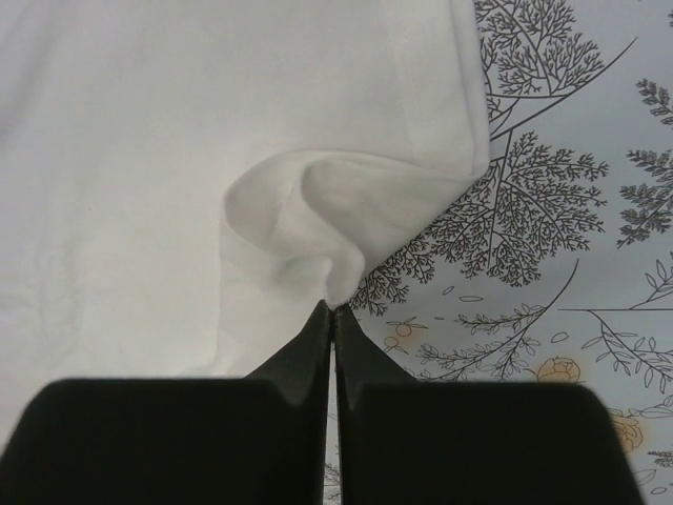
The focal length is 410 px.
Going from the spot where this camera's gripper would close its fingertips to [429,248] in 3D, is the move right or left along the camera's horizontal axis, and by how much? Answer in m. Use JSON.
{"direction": "right", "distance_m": 0.038}

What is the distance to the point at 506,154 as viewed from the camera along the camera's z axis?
0.460 feet

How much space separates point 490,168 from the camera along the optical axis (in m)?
0.144

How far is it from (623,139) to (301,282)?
0.418ft

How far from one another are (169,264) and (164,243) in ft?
0.037

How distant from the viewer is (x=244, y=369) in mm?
216

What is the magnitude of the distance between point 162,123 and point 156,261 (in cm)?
6.7

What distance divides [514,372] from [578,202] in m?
0.079

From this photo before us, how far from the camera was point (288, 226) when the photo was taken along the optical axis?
0.167 metres

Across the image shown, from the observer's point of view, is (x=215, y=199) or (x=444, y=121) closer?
(x=444, y=121)

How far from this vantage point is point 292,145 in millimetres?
157

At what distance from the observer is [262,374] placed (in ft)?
0.273

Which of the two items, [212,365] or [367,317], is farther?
[212,365]

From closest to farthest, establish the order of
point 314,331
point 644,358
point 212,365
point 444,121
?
1. point 314,331
2. point 444,121
3. point 644,358
4. point 212,365

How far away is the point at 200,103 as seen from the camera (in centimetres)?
15.9

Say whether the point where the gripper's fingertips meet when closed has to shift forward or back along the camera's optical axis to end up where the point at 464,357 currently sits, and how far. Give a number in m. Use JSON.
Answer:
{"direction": "forward", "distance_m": 0.032}

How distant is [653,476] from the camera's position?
0.607 feet

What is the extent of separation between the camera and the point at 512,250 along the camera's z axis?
155mm

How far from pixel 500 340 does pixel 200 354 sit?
5.92 inches

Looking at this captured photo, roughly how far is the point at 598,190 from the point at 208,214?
0.150 meters

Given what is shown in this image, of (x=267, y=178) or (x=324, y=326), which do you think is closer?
(x=324, y=326)

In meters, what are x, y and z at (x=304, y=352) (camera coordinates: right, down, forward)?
(-0.007, 0.022, 0.095)

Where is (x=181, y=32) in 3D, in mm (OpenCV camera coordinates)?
(-56, -82, 149)

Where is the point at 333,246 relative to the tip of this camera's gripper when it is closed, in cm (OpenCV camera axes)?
(0.0, -2.3, 1.5)

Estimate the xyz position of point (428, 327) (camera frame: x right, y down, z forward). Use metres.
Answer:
(0.040, 0.031, 0.179)

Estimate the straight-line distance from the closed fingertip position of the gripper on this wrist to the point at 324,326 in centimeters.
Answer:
3.5

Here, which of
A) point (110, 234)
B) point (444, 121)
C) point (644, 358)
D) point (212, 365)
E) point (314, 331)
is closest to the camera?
point (314, 331)
